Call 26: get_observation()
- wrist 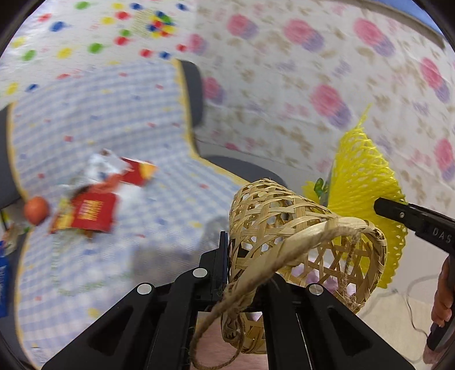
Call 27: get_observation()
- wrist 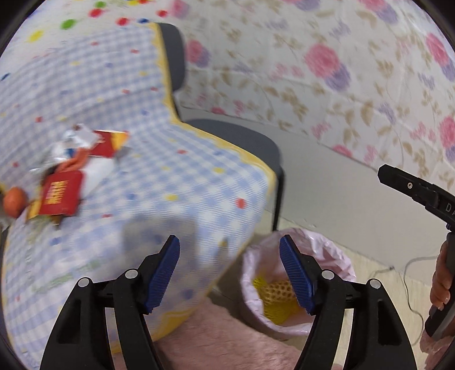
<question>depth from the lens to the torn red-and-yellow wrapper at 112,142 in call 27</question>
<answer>The depth is 11.5 inches.</answer>
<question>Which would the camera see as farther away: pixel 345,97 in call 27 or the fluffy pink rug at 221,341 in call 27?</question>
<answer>Pixel 345,97 in call 27 is more distant.</answer>
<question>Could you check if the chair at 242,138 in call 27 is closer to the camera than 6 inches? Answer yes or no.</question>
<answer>no</answer>
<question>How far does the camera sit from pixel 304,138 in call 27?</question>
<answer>Estimated at 22.1 inches.</answer>
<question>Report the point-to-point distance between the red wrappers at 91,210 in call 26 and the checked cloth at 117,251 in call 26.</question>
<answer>Straight line: 3.8 inches.</answer>
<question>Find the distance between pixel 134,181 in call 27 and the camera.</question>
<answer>Around 10.6 inches.</answer>
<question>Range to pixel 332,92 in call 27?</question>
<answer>Looks like 16.5 inches.</answer>
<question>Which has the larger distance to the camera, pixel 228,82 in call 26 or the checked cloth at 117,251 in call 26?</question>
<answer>Pixel 228,82 in call 26 is further.</answer>
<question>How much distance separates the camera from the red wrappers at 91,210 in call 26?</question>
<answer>Roughly 9.5 inches.</answer>
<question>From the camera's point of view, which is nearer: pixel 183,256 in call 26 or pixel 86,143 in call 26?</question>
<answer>Pixel 183,256 in call 26 is nearer the lens.</answer>
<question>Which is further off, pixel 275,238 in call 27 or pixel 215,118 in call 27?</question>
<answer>Probably pixel 215,118 in call 27.</answer>
